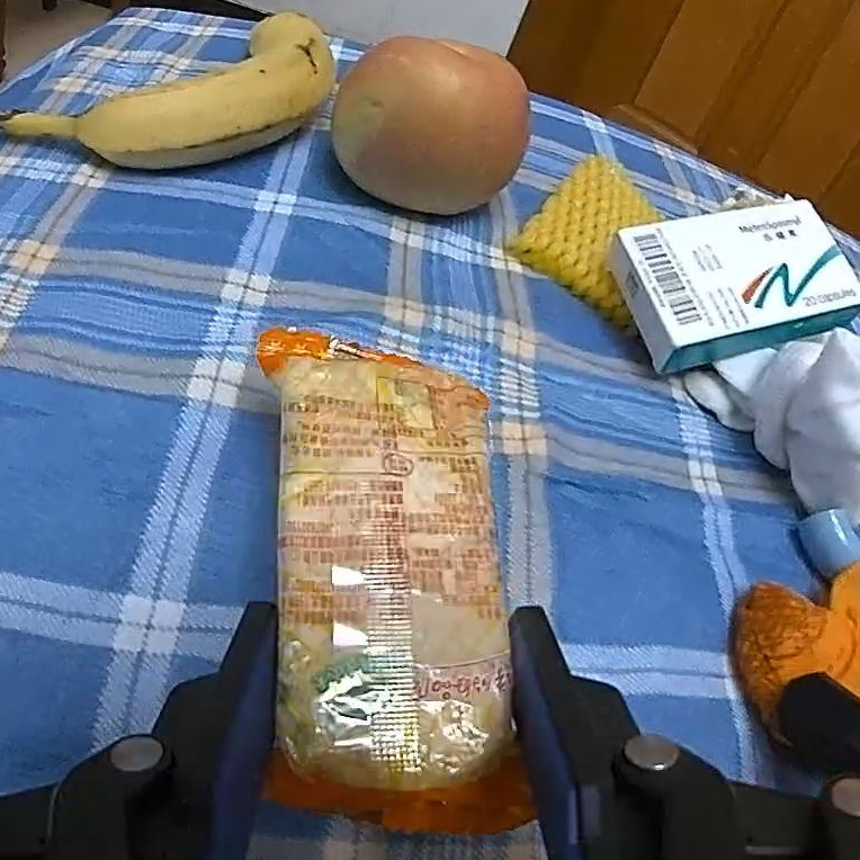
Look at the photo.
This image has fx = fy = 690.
- Turn this picture through a full turn: is the yellow cushion at pixel (565, 241) then on the right or left of it?
- Right.
- The yellow cushion at pixel (565, 241) should sit in the middle of the final image. Adding canvas is not allowed, only trimming: which side, right or left?
- Left.
